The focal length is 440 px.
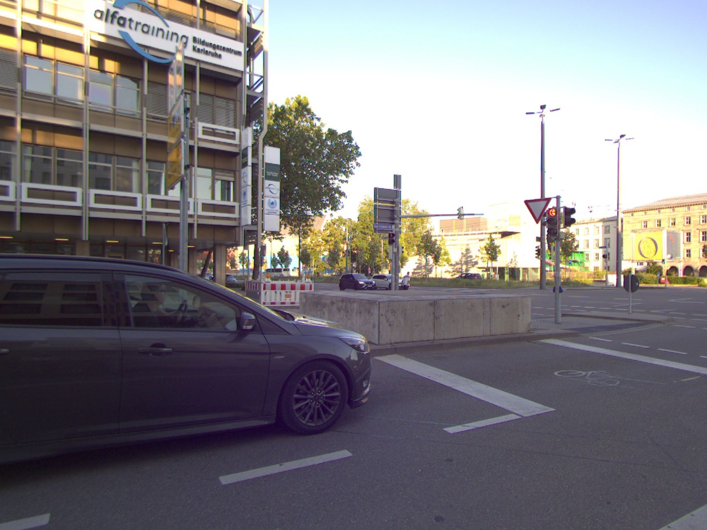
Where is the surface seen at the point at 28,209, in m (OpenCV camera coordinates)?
(-15.07, -2.47, 20.74)

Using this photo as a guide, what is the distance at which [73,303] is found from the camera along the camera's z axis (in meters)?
3.12

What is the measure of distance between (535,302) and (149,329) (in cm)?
1922

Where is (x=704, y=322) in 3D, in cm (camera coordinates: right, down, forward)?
(956, 150, 1179)

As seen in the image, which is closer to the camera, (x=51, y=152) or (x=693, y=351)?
(x=693, y=351)

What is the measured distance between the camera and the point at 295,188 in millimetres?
34554

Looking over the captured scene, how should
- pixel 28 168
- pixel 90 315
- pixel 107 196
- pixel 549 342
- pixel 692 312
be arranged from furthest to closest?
pixel 28 168 > pixel 107 196 > pixel 692 312 > pixel 549 342 > pixel 90 315

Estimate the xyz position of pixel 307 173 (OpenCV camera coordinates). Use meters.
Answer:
(-3.67, -6.98, 35.07)

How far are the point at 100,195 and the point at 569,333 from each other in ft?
72.6

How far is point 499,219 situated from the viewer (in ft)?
253

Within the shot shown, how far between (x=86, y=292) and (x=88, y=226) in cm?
2209

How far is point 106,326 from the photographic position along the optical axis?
311 centimetres

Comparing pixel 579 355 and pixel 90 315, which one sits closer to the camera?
pixel 90 315

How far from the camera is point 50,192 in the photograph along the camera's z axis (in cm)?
2119

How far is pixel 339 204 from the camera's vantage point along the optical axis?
114 feet

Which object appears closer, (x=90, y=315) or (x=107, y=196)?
(x=90, y=315)

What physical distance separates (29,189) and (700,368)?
82.9 feet

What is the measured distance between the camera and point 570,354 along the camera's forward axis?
289 inches

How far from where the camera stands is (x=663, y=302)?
18684mm

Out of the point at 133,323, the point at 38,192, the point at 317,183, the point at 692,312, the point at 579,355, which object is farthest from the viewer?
the point at 317,183

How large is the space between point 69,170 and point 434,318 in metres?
27.6

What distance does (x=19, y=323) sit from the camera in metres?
2.85

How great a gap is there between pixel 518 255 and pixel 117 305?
80903 mm
